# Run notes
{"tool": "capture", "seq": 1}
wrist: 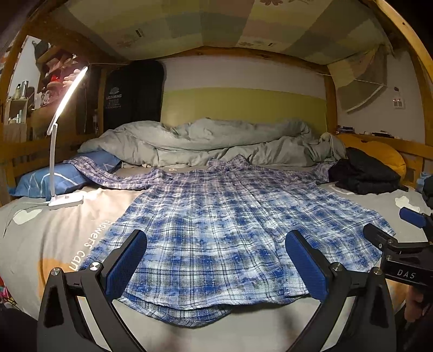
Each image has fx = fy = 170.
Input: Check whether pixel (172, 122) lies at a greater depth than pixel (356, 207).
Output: yes
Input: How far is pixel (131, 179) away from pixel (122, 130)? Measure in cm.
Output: ~51.0 cm
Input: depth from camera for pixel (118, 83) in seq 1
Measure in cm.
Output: ~103.8 cm
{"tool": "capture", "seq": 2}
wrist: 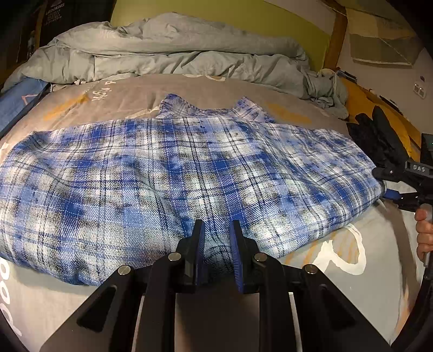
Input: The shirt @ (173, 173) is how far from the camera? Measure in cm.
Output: ~13.7 cm
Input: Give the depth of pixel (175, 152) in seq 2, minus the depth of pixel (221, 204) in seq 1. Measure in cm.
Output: -28.4 cm
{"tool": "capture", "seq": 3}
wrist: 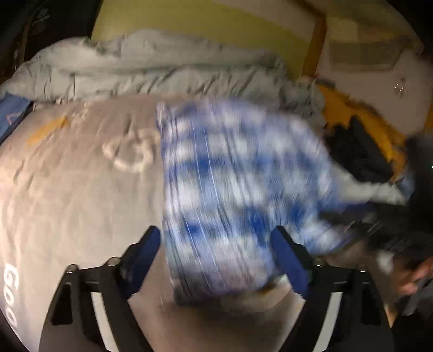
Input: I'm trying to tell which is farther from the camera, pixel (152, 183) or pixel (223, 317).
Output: pixel (152, 183)
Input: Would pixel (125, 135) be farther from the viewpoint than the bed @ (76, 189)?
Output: yes
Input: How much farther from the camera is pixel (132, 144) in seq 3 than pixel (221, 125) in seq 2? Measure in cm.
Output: 7.4 cm
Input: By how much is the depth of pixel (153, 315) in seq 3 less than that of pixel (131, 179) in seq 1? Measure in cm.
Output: 58.6 cm
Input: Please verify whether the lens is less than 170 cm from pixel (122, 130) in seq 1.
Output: yes
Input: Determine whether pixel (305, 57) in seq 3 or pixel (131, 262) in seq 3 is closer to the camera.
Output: pixel (131, 262) in seq 3
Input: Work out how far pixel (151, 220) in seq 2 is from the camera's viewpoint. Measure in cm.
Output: ~10.0 cm
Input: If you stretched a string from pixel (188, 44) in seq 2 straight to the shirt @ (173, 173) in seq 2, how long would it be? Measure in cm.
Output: ~53.2 cm
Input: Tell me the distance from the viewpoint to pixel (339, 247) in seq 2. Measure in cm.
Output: ~13.1 cm
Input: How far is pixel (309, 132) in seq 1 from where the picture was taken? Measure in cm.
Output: ~116.5 cm
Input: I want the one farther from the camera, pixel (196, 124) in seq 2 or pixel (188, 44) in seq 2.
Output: pixel (188, 44) in seq 2
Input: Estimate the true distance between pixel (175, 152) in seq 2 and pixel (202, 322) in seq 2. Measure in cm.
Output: ~14.2 cm
